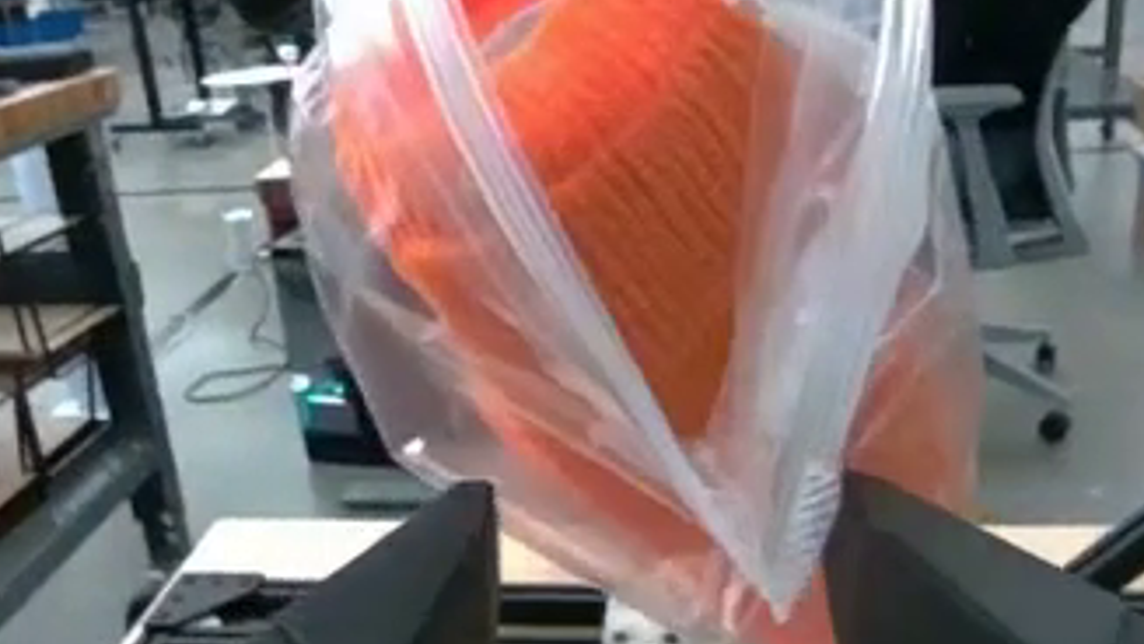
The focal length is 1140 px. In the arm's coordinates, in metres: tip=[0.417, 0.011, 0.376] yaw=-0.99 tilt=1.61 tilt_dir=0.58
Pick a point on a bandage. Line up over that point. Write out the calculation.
Bandage: at (613, 148)
Where the gripper would land: (672, 529)
Offset right in the picture ≈ -0.003 m
Offset up in the picture ≈ 0.013 m
Picture right, in the arm's axes = (cos(yaw), sin(yaw)) = (cos(-0.99), sin(-0.99)) = (0.549, -0.836)
Picture up, in the arm's axes = (-sin(yaw), cos(yaw)) = (0.836, 0.549)
Move = offset right · picture right + offset up · picture up = -0.003 · (0.549, -0.836) + 0.013 · (0.836, 0.549) = (0.009, 0.010) m
Goal = tip + move = (0.417, 0.011) + (0.009, 0.010) = (0.426, 0.021) m
Distance to move = √(0.009² + 0.010²) = 0.013 m
Lined up to begin with (within 0.02 m)? 0.013 < 0.02, so yes
